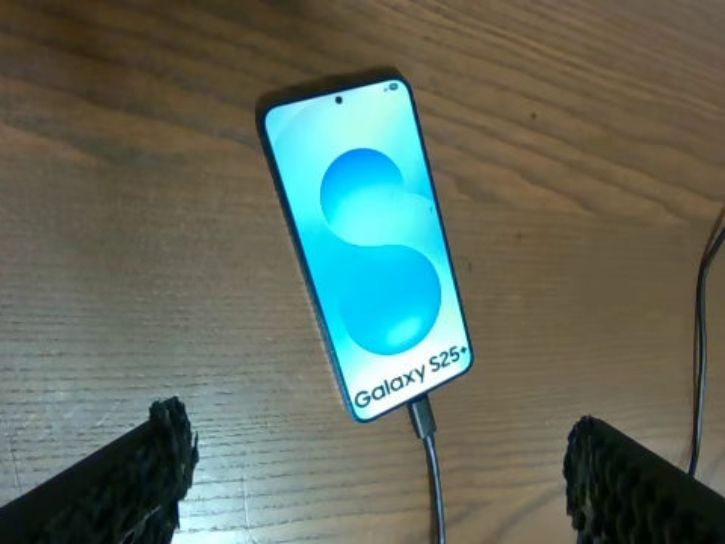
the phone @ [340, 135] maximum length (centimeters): 16
